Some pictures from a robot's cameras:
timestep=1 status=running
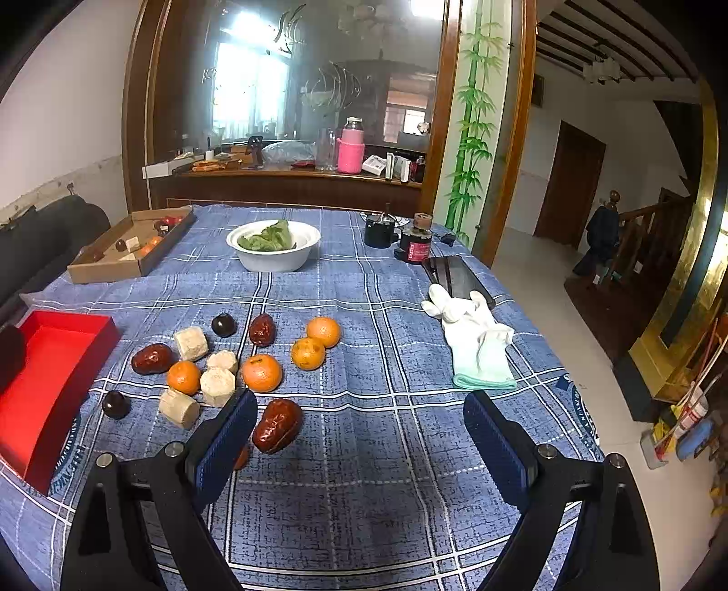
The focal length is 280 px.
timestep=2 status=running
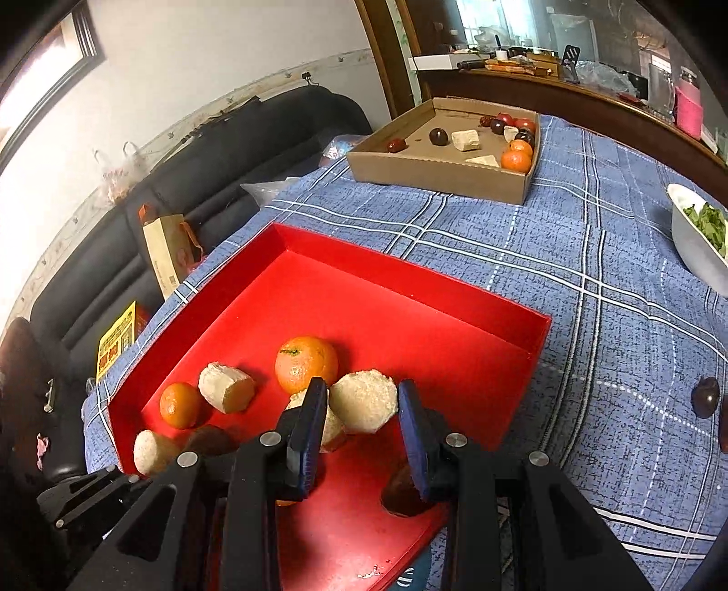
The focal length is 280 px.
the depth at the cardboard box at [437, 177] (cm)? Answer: It's 25.0 cm away.
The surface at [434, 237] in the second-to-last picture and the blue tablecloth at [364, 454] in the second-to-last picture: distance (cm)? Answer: ~52.0 cm
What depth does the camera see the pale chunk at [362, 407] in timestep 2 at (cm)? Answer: 11.1 cm.
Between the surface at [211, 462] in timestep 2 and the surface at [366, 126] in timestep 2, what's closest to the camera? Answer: Going with the surface at [211, 462] in timestep 2.
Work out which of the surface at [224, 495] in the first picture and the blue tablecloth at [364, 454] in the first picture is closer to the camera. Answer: Closer: the surface at [224, 495] in the first picture
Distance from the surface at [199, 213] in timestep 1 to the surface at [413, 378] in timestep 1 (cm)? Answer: Roughly 68.3 cm.
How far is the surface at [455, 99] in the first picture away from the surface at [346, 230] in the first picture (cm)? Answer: The distance is about 67.0 cm.
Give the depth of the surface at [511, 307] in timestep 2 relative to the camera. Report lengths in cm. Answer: Close to 12.9 cm.
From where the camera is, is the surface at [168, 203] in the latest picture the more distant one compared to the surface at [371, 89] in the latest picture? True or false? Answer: false
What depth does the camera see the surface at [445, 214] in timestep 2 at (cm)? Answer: Looks like 23.5 cm.
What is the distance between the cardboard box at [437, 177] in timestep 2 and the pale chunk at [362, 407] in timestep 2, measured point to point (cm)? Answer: They're about 23.7 cm apart.
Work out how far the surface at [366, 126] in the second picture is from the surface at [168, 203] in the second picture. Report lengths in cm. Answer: They're about 90.0 cm apart.
